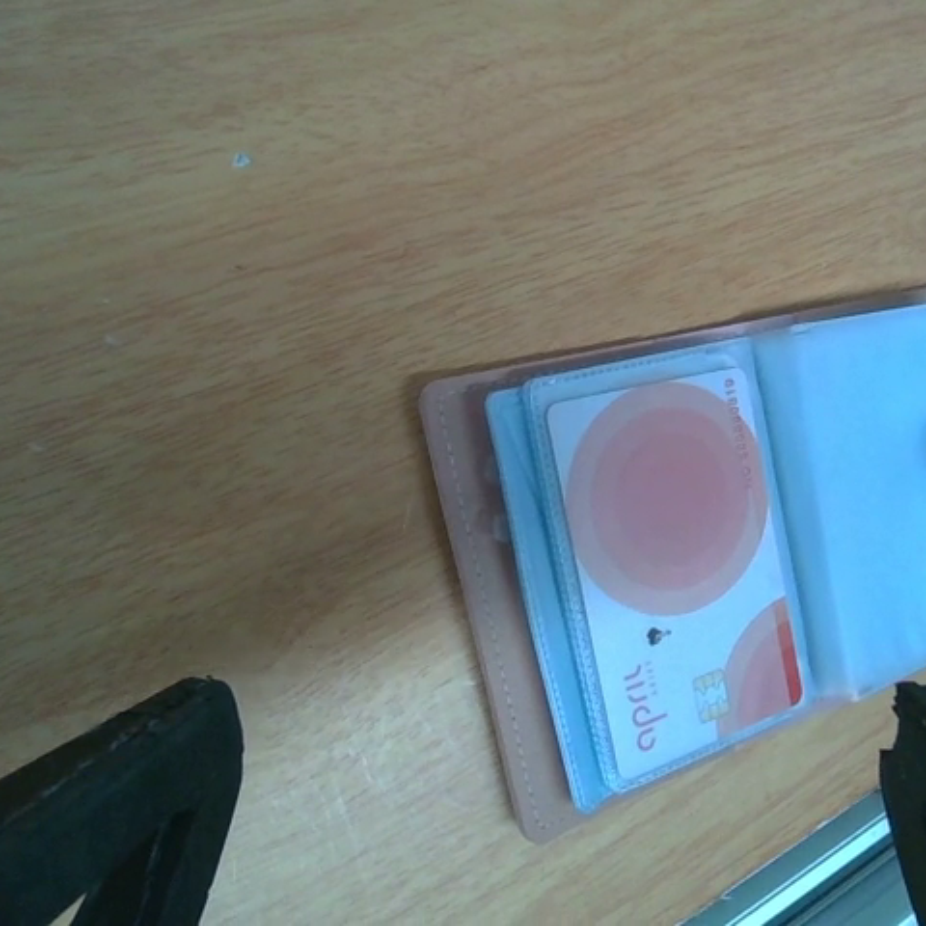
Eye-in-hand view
[request] how far ahead along the gripper direction is the white credit card at pixel <666, 487>
(in centimetres) Digits only.
[reply] 8.2
[request] To center the gripper on the white credit card at pixel <666, 487>, go left or right?
[reply] right
